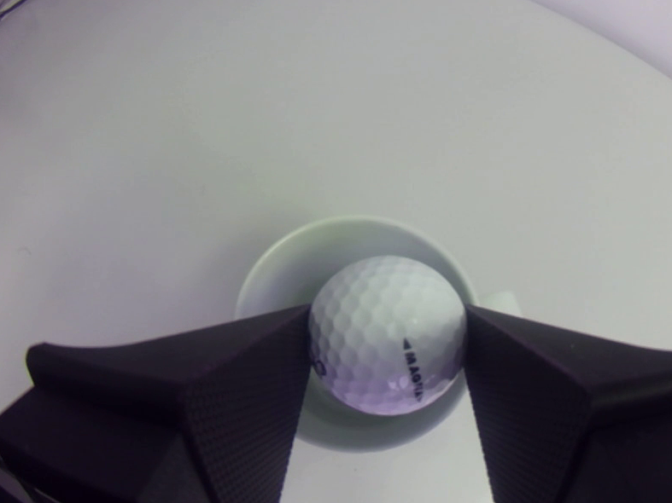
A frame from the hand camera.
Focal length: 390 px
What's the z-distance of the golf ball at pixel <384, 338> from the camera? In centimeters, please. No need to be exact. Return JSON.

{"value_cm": 11}

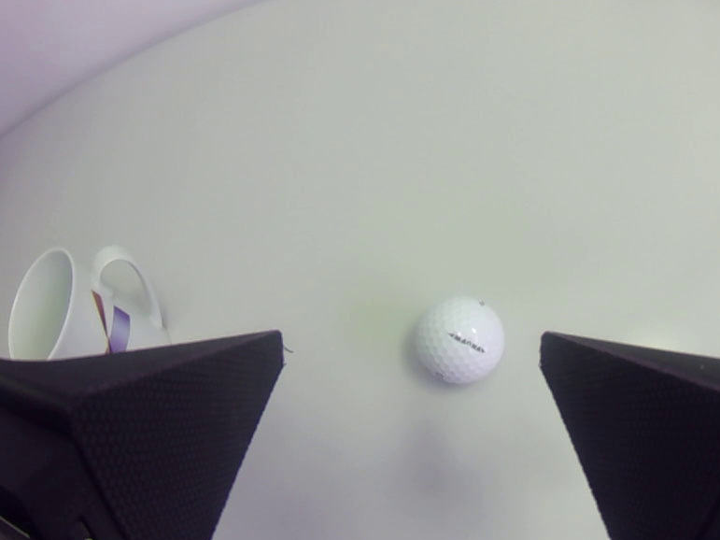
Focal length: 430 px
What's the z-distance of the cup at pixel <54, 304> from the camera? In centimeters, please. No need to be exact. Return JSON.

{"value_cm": 24}

